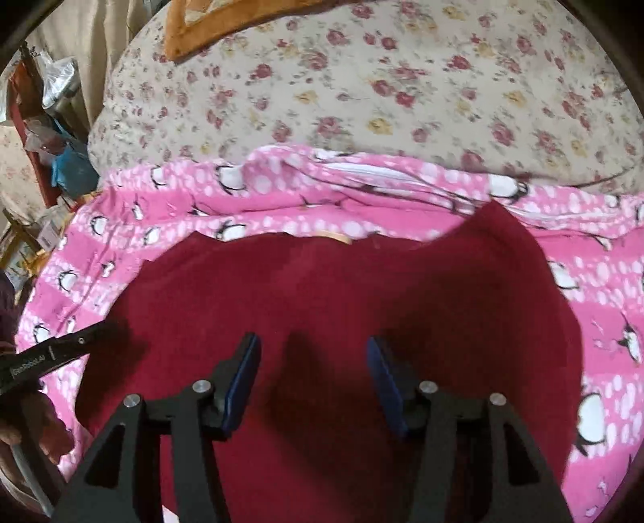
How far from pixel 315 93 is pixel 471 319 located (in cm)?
28.6

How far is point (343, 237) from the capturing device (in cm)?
22.8

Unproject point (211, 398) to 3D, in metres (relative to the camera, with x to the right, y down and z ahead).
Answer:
(-0.034, 0.042, 0.072)

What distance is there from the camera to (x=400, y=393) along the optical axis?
0.243 feet

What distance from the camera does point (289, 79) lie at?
9.61 inches

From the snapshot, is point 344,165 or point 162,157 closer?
point 344,165

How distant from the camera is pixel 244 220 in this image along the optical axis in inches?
11.99

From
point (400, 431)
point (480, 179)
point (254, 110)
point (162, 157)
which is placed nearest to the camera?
point (400, 431)

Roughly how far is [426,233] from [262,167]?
7.44 inches

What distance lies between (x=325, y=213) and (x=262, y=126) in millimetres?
150

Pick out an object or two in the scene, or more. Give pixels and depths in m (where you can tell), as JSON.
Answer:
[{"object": "cluttered shelf", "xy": [52, 120]}, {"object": "pink blanket", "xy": [604, 302]}, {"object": "floral sheet", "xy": [402, 81], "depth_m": 0.200}]

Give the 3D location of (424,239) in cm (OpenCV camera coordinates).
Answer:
(10.5, -3.4, 21.1)

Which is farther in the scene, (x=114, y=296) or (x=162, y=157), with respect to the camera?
(x=162, y=157)

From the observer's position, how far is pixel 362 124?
0.225 meters

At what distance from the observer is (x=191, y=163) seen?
1.008 ft

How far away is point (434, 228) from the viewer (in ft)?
0.692

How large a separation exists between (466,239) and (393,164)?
4.40 inches

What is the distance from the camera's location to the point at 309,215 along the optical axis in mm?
265
